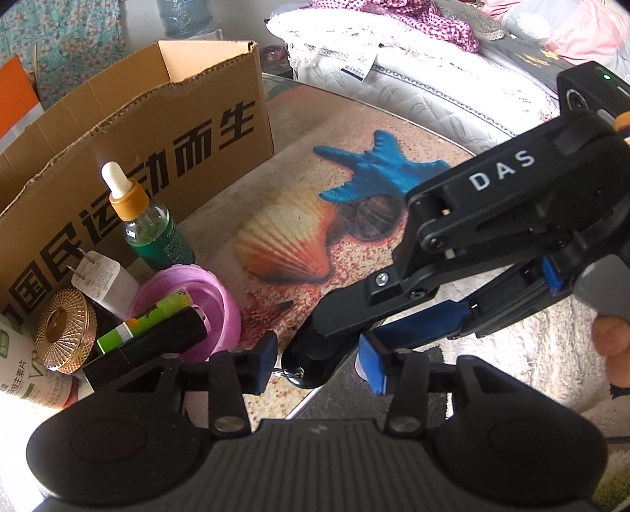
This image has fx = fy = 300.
(1) Based on this photo, what's the distance between the spot at pixel [109, 97] and the seashell-printed table near [343, 128] in centimeters? Use a full sentence.
Solution: The segment joining the spot at pixel [109, 97] and the seashell-printed table near [343, 128] has a length of 29.1 cm.
(2) Please estimate how far the spot at pixel [193, 408] lies from the spot at pixel [173, 167]. Use centimeters. Use a full sentence.
Solution: The segment joining the spot at pixel [193, 408] and the spot at pixel [173, 167] has a length of 16.1 cm.
(3) Does the spot at pixel [109, 97] lie farther from the camera than the spot at pixel [103, 316]?
Solution: yes
